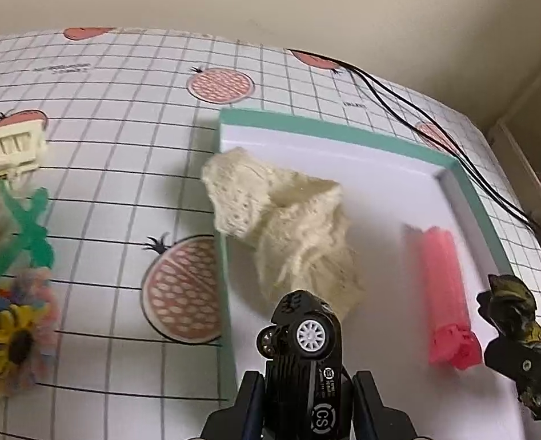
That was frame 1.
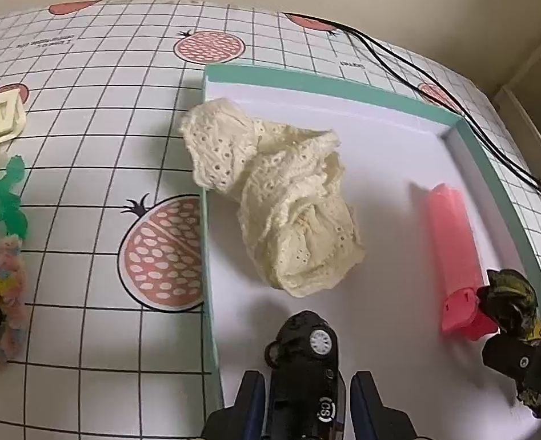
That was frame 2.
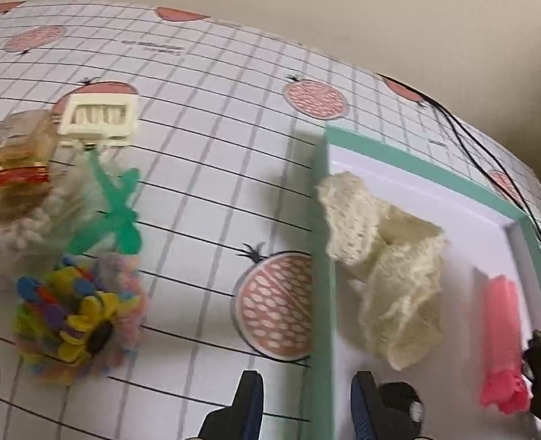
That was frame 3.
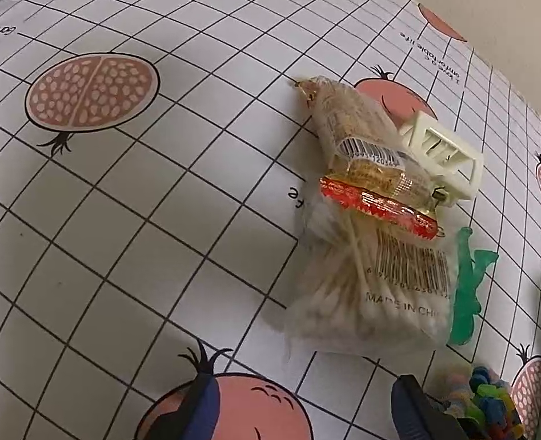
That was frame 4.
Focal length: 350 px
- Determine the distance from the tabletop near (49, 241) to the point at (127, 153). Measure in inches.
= 2.0
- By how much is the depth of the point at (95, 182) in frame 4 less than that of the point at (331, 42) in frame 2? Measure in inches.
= 8.9
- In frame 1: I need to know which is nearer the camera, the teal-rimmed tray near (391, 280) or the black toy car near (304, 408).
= black toy car
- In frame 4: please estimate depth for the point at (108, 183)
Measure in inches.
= 5.5
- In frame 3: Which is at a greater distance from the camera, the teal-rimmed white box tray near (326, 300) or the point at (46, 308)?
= teal-rimmed white box tray near (326, 300)
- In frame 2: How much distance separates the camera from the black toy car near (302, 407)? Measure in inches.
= 4.4
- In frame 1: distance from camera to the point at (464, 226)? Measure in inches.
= 11.4
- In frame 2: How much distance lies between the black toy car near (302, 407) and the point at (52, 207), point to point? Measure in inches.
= 6.6
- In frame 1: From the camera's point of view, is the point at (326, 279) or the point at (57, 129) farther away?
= point at (57, 129)
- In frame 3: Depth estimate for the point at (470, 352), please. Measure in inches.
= 8.0
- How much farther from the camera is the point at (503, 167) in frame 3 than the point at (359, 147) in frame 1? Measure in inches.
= 3.0
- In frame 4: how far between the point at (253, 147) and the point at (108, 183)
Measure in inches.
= 2.7
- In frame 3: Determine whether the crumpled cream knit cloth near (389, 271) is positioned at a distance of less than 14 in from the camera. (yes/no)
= yes
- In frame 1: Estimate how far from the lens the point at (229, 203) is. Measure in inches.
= 6.9
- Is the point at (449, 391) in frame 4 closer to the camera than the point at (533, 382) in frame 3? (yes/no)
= yes
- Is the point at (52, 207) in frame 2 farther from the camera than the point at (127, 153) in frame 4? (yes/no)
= yes
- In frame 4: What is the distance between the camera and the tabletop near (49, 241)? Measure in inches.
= 4.9
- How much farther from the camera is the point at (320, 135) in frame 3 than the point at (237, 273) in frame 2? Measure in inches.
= 4.6
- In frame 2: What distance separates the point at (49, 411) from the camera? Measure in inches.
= 4.6
